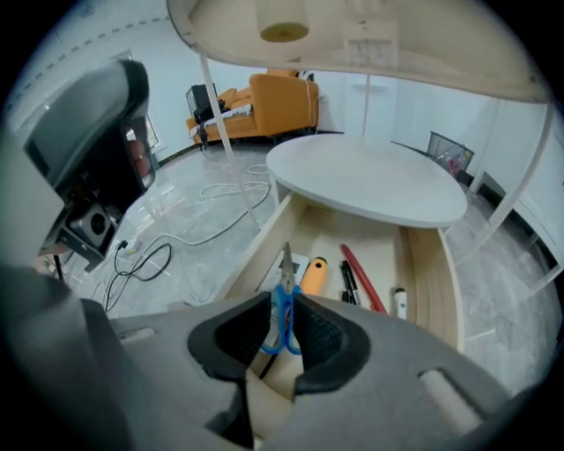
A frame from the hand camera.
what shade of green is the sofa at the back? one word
Orange
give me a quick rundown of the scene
A wrist or gripper camera looks down at an open wooden drawer under a round white tabletop, with black gripper fingers in front. Some tools and stationery are in view around the drawer. Behind it is a bright room with a shiny floor, loose cables and some furniture.
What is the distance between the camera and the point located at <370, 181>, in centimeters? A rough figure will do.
16 centimetres
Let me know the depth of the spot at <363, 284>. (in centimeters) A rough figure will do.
16 centimetres
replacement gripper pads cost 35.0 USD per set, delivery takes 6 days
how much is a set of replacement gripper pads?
35.0 USD
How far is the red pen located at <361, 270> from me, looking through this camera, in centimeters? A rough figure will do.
17 centimetres
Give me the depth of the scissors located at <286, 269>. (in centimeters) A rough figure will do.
18 centimetres
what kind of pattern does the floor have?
grey marble-like veining
